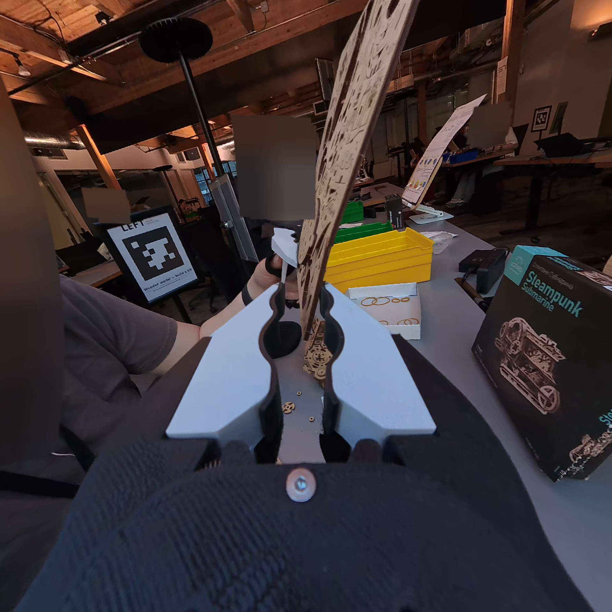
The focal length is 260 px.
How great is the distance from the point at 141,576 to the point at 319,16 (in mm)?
5752

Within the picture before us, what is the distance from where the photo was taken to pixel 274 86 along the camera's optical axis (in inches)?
172.07

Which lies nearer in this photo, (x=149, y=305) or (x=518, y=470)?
(x=518, y=470)

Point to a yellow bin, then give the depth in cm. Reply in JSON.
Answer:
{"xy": [381, 258], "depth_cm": 64.2}

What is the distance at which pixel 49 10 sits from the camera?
3028 millimetres

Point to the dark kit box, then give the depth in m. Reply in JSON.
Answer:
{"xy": [546, 347], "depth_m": 0.258}

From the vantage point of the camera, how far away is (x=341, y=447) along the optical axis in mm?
316

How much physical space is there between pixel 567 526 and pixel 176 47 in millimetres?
2320

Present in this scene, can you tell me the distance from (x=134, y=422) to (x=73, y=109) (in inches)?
277.68

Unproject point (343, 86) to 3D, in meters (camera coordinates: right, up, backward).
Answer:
(0.022, 0.128, -0.149)

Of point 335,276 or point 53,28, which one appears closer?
point 335,276

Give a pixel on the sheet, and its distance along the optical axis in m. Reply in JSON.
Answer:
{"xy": [347, 132], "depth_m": 0.119}

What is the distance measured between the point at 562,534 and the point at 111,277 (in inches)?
102.01

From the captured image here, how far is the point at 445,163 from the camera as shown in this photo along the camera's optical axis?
3829 millimetres

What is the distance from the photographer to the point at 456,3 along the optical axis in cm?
356.9

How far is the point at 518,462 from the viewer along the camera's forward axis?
0.881ft

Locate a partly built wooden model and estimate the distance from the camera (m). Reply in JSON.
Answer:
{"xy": [317, 357], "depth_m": 0.418}

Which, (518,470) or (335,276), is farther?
(335,276)

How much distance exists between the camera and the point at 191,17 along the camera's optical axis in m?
3.666

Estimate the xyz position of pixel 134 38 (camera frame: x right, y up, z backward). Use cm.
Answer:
(-208.8, 325.8, -313.0)

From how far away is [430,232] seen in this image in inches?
39.00
